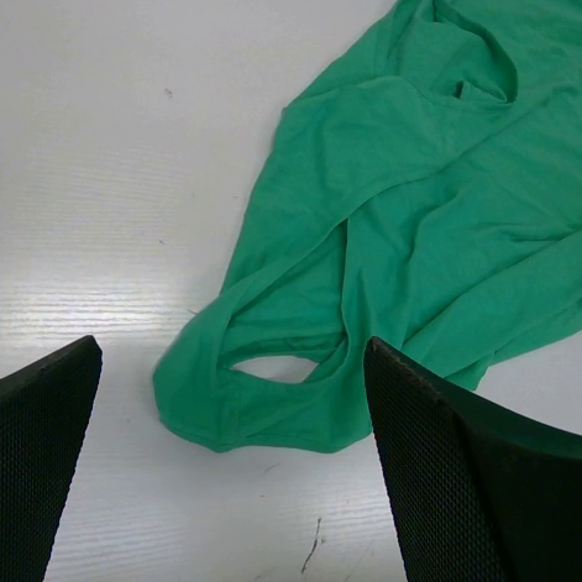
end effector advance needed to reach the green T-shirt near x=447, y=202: 23 cm.
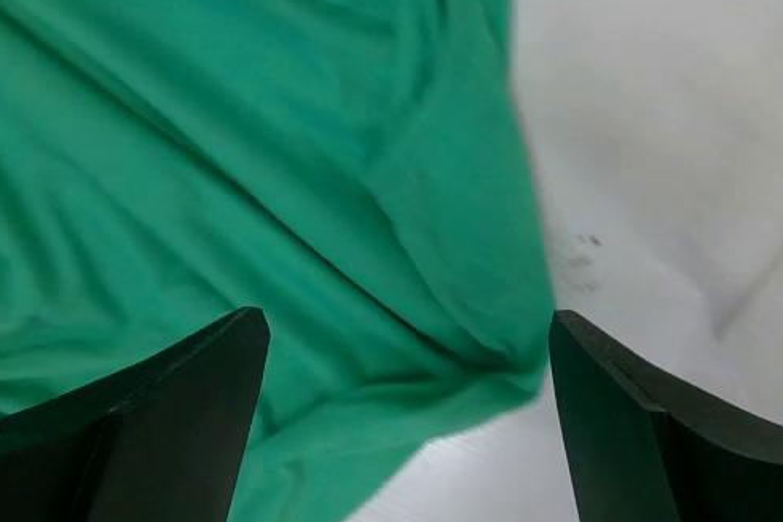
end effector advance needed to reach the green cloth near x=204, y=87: 12 cm.
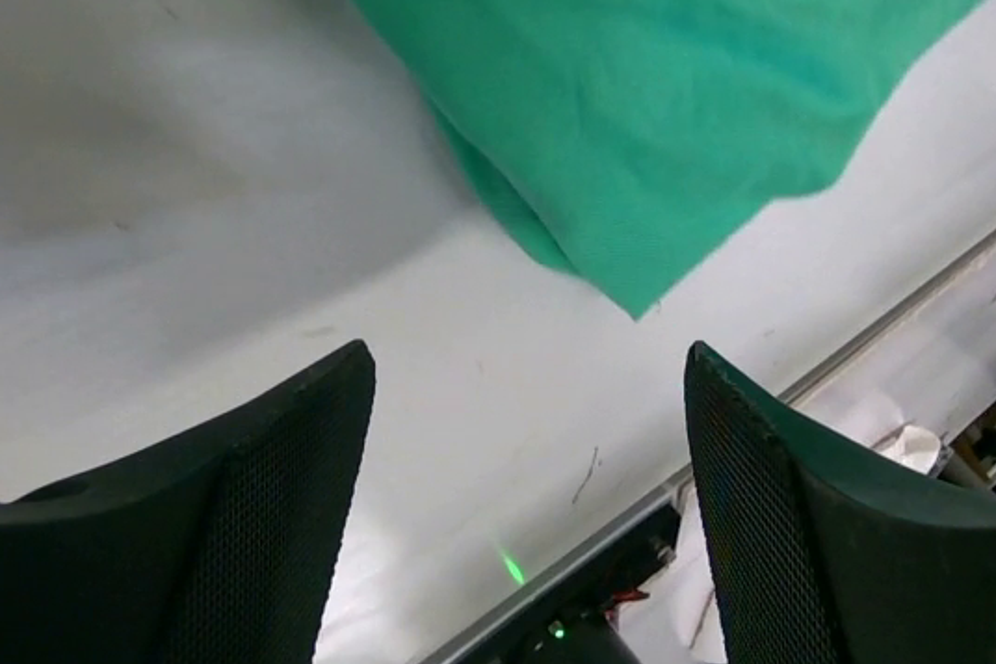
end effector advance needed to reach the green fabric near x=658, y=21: 7 cm.
